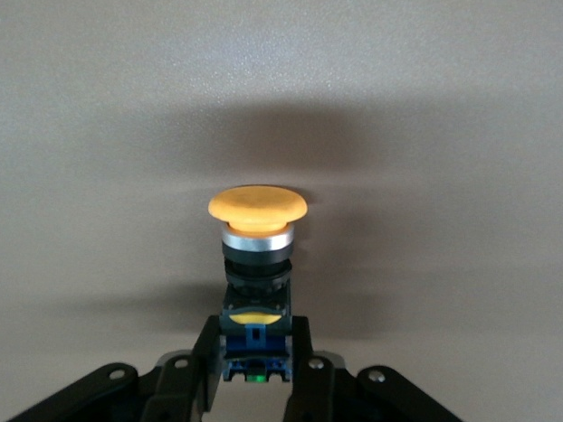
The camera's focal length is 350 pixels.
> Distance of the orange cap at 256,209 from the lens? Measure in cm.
About 13.4 cm
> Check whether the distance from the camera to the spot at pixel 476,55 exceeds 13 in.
Nope
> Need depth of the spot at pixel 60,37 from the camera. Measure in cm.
About 14.8 cm
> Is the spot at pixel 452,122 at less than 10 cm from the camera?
Nope
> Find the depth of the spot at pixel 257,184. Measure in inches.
About 6.3 in
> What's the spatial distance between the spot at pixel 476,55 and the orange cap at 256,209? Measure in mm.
About 109 mm
